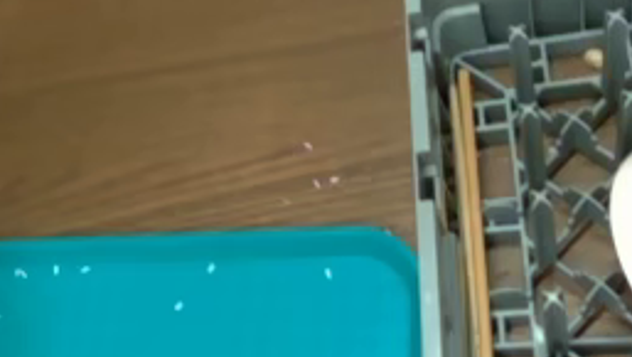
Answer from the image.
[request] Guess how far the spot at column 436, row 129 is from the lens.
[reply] 17.5 inches.
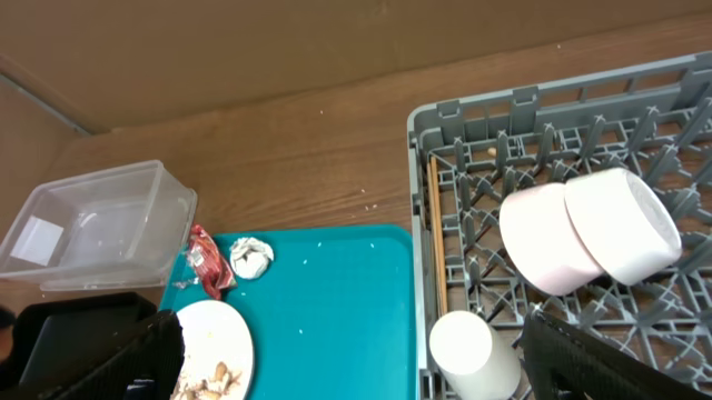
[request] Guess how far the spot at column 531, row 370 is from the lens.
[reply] 3.6 inches.
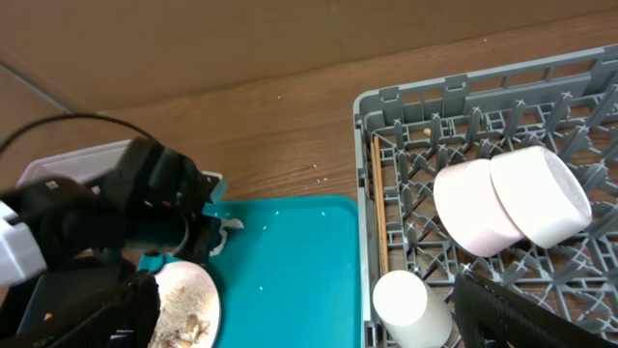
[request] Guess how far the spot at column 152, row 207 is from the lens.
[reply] 14.1 inches.
